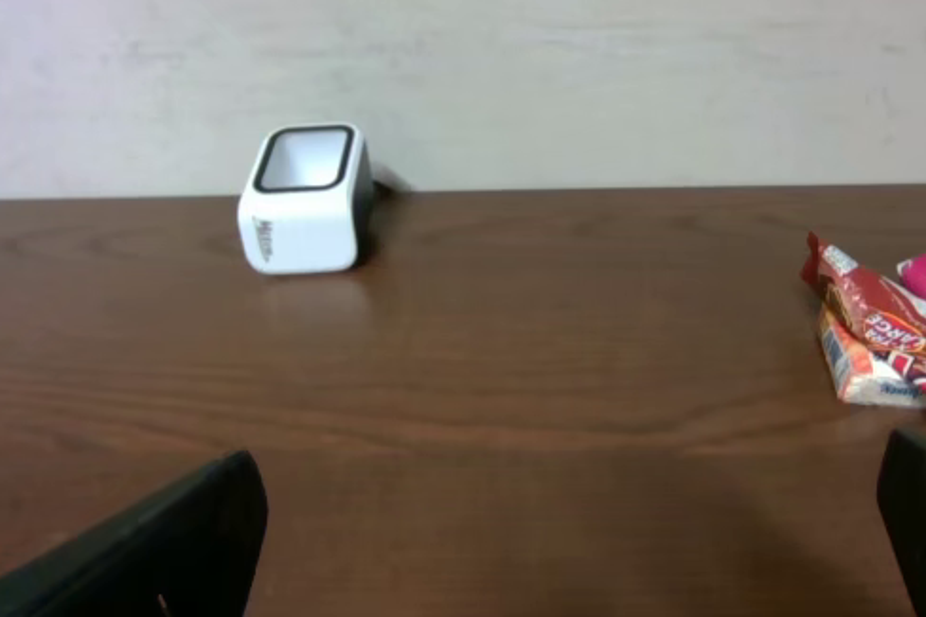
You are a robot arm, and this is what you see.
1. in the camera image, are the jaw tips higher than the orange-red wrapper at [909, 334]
no
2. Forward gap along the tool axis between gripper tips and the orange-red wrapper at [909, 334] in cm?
22.4 centimeters
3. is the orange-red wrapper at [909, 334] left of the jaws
no
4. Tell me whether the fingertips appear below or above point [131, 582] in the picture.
above
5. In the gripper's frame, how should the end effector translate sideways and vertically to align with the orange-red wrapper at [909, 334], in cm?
right by 19.4 centimeters, down by 9.9 centimeters
